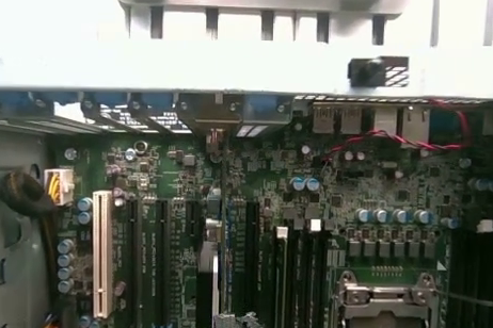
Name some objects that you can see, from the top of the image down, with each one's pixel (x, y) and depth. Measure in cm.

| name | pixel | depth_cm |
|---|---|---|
| red wire | [464, 125] | 28.0 |
| blue capacitor | [297, 183] | 28.2 |
| white expansion slot | [102, 200] | 27.8 |
| blue capacitor | [85, 203] | 28.5 |
| blue capacitor | [363, 215] | 28.4 |
| blue capacitor | [380, 215] | 28.3 |
| blue capacitor | [400, 216] | 28.3 |
| black memory slot | [162, 229] | 29.1 |
| black memory slot | [251, 248] | 29.1 |

